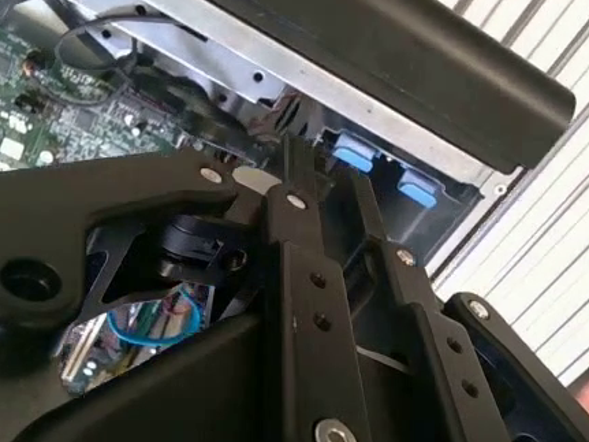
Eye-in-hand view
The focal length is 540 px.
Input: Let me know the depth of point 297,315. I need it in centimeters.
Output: 8.4 cm, roughly.
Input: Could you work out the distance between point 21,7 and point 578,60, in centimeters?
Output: It's about 35.6 cm.
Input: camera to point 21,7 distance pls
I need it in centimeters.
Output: 33.5 cm from the camera.
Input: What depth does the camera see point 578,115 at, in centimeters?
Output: 35.7 cm or so.
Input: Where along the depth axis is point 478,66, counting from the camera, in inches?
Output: The depth is 7.4 in.
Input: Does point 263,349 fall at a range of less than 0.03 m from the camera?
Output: No
